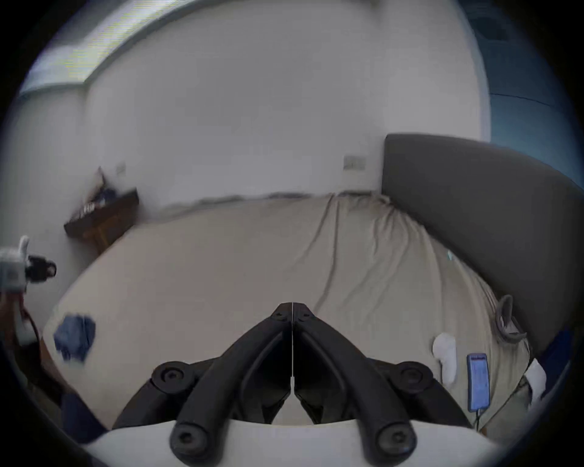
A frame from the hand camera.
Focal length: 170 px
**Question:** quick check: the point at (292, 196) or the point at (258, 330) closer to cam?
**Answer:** the point at (258, 330)

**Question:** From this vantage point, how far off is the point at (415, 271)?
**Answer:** 50.7cm

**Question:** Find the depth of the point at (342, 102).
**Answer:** 97.5cm

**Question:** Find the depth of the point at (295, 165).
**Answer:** 121.3cm

